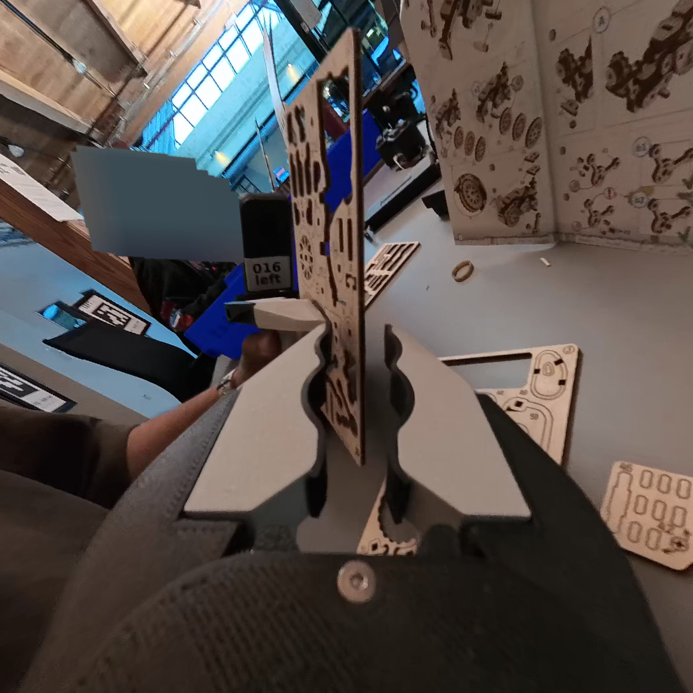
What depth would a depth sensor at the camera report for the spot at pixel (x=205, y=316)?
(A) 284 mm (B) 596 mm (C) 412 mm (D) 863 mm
B
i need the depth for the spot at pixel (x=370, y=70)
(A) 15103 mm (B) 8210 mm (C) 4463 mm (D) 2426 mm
C
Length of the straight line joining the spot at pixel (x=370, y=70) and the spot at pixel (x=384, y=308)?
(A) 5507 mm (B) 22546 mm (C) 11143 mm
A
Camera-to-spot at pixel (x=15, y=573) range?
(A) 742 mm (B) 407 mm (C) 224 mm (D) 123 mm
C
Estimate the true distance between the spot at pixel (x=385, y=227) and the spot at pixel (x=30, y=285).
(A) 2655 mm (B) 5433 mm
B
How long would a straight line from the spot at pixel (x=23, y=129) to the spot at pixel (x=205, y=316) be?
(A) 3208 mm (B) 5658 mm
B
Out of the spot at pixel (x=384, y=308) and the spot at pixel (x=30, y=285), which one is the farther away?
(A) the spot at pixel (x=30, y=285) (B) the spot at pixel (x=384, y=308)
A
